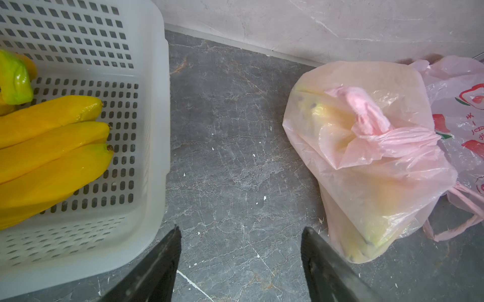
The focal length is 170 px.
Operator: How much approach distance remains between the fingertips and the yellow banana at pixel 93,133 in inches? A rough figure will do. Tell me briefly.
Robot: Looks like 4 in.
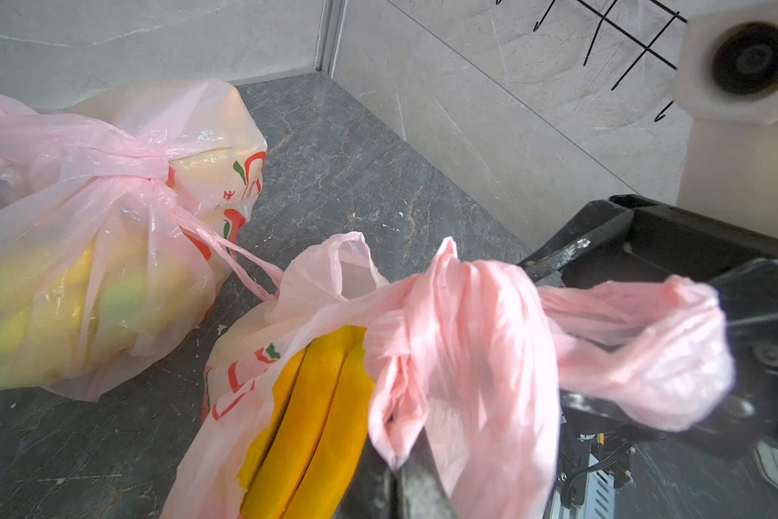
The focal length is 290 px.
Operator: How much approach distance remains between the fingertips and the plastic bag at pixel 130,179 in inches? A rough figure will do. Tell me briefly.
Robot: Looks like 6 in.
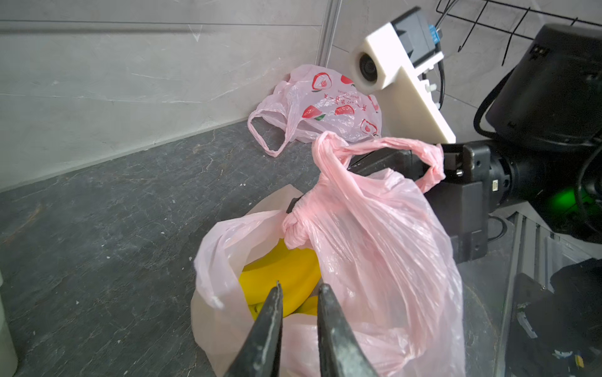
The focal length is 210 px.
Operator: How much approach distance remains between the fingertips and the bag at pixel 367,221 in inches? A rough figure will do. Tell me briefly.
Robot: Looks like 1 in.
